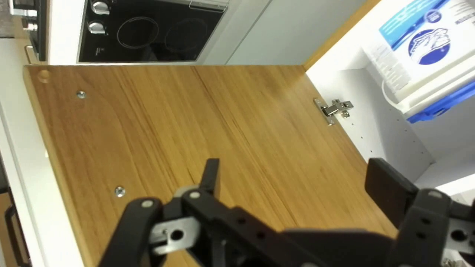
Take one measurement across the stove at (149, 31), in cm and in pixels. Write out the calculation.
Actual span ≈ 49.5 cm
Edges: (82, 31), (213, 31)
Span in the image = 213 - 82 = 131 px
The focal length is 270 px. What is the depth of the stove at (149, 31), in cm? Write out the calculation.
Depth = focal length * actual span / span in the image = 270 * 49.5 / 131 = 102.0 cm
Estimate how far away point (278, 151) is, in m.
0.379
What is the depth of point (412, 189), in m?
0.124
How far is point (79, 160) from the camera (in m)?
0.228
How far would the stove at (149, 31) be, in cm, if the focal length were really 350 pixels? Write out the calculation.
Depth = focal length * actual span / span in the image = 350 * 49.5 / 131 = 132.3 cm
